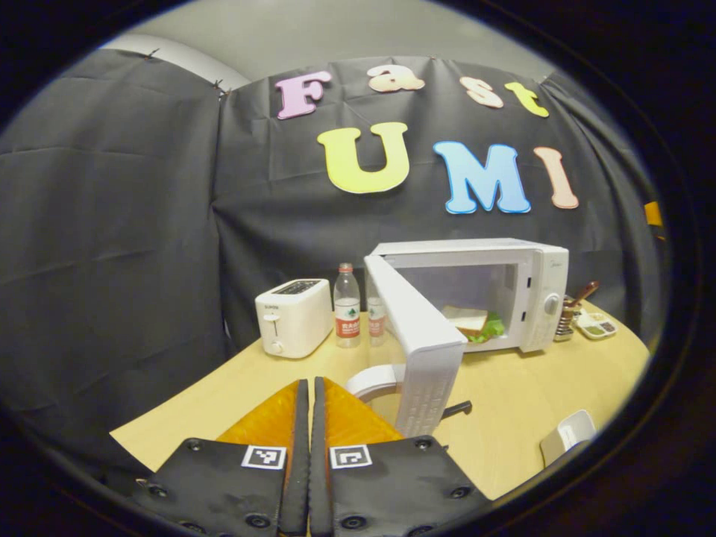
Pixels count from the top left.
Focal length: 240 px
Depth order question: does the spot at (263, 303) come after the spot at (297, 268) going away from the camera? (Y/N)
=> N
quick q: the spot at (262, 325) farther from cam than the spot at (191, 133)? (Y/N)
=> N
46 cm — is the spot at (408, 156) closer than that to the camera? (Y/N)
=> N
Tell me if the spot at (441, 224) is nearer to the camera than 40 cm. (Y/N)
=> N
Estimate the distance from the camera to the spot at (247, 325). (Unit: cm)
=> 98.0 cm
